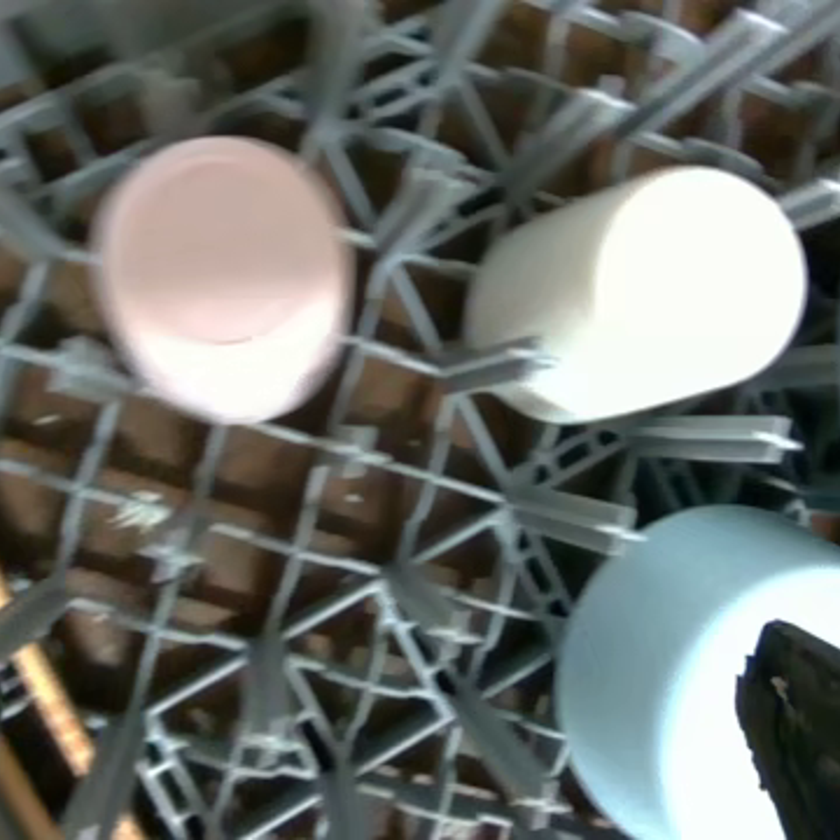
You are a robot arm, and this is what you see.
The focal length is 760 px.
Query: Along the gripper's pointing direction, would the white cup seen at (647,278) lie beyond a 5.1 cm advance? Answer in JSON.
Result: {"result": true}
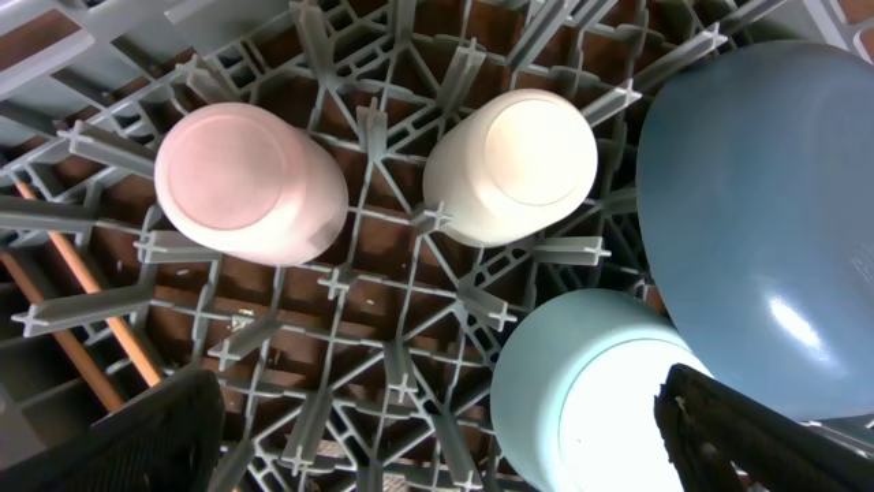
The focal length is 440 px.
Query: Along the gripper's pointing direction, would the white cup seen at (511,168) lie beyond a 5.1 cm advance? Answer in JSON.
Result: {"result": true}
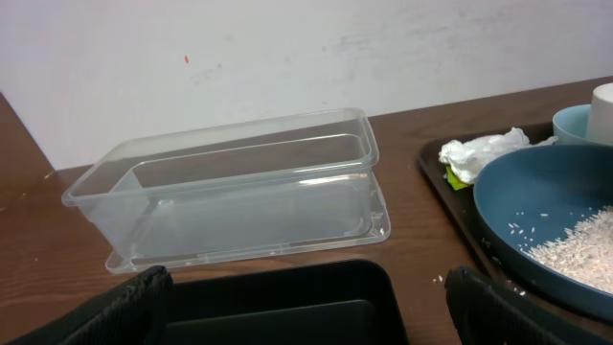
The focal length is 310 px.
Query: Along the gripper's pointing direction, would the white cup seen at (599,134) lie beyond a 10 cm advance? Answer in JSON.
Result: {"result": true}
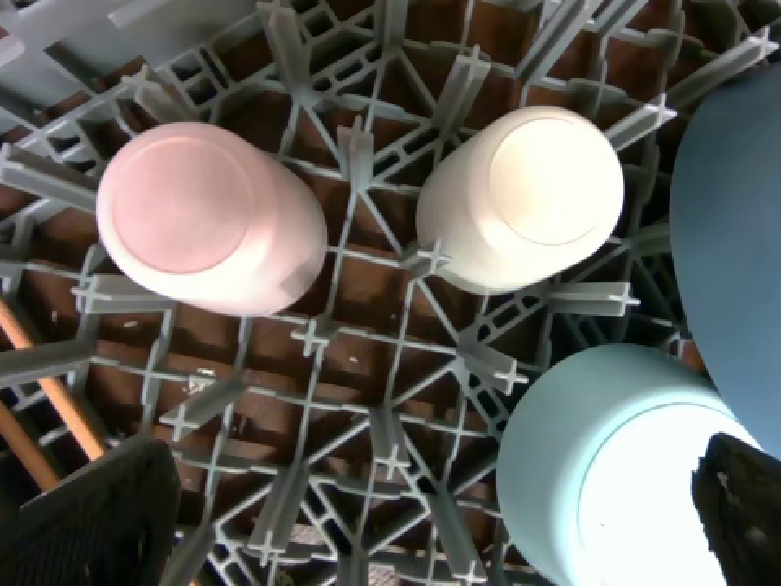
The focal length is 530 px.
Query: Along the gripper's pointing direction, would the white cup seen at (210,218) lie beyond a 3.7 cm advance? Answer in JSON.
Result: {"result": true}
